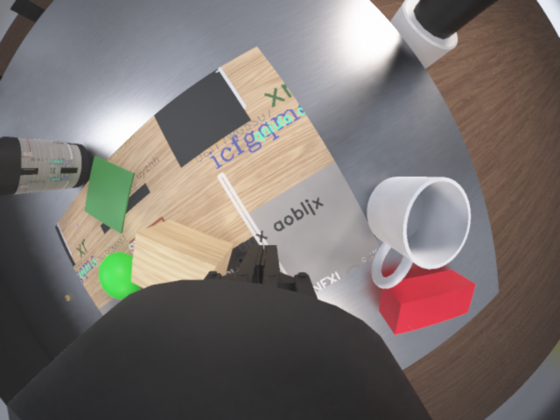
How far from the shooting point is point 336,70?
0.673ft

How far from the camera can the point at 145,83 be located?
0.688 feet

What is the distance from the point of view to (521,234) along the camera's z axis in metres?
0.846

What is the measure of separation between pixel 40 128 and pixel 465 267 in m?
0.727

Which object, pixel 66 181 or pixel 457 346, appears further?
pixel 457 346

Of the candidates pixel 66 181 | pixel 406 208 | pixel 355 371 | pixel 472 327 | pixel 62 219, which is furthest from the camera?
pixel 472 327

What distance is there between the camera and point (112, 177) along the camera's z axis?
221 millimetres

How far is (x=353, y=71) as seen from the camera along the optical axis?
20.5 cm

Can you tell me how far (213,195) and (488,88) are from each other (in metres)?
1.515

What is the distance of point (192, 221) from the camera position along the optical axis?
22.9 cm

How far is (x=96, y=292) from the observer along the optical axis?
9.79 inches

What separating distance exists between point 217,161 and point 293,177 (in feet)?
0.260

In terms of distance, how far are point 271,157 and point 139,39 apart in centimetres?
25.7

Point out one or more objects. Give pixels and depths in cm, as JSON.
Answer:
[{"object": "bottle", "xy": [43, 166], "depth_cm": 14.5}, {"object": "tile", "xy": [108, 193], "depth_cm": 22.4}, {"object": "ball", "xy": [117, 275], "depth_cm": 18.9}, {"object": "block", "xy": [177, 254], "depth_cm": 16.6}, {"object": "mug", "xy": [426, 223], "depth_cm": 20.8}]

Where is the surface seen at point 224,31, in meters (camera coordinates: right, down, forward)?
(-0.065, -0.209, 0.200)

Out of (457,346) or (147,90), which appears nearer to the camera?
(147,90)

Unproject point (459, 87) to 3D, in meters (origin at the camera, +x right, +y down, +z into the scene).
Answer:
(0.912, -0.624, 0.756)

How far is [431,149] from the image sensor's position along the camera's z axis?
0.700ft
